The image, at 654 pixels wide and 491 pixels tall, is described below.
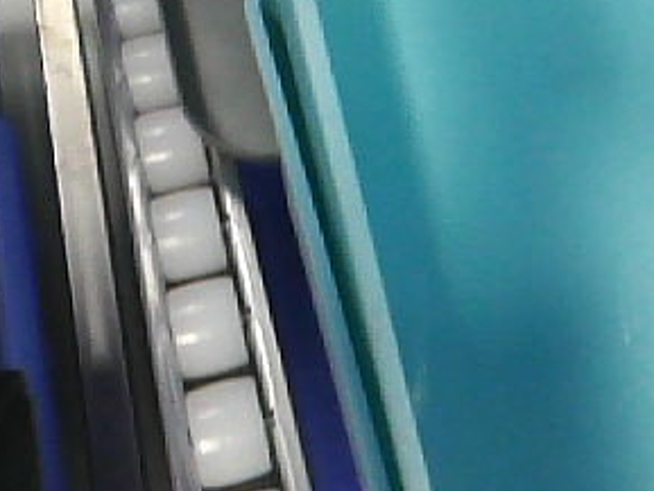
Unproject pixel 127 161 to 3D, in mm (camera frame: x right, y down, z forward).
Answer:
(-74, -31, 418)

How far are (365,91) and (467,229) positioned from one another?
0.048 meters

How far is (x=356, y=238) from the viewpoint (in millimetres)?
199

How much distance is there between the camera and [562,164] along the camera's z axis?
0.303m

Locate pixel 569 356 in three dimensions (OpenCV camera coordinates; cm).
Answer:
(6.3, 2.9, 29.4)

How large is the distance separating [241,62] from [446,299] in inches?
5.17

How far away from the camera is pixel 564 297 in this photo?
29.6cm

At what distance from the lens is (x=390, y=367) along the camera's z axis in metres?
0.192

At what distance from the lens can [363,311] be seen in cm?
19.5

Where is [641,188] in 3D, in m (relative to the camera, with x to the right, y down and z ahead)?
(0.086, -0.015, 0.302)

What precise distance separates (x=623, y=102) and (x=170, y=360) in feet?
0.557

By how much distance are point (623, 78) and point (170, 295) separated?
0.168 metres

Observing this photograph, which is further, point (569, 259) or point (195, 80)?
point (195, 80)

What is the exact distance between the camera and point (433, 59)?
1.022ft

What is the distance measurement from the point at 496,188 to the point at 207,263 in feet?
0.406

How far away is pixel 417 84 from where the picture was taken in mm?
310

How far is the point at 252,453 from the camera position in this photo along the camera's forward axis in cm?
35.8

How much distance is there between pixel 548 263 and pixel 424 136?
48 millimetres

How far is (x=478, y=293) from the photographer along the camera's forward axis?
0.298m
